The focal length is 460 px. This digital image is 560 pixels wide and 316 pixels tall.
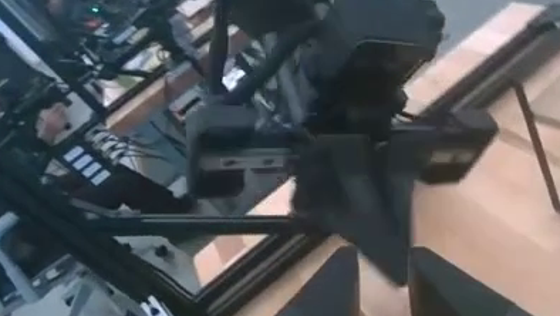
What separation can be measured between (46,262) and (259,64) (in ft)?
5.941

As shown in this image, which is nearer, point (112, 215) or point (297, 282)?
point (112, 215)

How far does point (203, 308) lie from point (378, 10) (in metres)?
0.514

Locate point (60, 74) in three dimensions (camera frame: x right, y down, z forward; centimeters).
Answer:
(-81.2, -30.6, 188.7)

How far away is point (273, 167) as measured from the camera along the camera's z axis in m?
0.265

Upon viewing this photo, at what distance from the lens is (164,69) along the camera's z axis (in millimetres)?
1889

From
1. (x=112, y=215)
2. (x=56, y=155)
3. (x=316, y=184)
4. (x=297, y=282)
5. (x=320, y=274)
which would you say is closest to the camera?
(x=320, y=274)

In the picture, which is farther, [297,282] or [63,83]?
[63,83]

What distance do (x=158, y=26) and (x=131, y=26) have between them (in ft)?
0.311

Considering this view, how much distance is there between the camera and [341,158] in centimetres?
23.9

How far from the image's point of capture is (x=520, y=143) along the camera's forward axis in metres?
0.573

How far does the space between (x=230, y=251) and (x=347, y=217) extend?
54.6 cm

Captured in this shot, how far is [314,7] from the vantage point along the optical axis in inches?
11.45

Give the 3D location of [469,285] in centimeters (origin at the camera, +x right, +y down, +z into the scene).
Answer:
(3.4, 2.3, 7.8)

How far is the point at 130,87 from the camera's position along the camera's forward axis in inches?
76.56

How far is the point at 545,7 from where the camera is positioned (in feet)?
2.431

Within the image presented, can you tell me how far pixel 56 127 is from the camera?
1.889 metres

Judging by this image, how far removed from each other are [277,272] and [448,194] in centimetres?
26.0

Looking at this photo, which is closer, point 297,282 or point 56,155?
point 297,282

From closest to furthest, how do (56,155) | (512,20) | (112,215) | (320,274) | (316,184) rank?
1. (320,274)
2. (316,184)
3. (112,215)
4. (512,20)
5. (56,155)

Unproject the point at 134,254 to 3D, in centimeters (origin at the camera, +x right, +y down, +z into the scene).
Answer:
(-17.3, 11.7, 57.5)

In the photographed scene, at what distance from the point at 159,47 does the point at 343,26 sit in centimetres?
175.9

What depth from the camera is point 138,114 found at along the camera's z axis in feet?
5.943
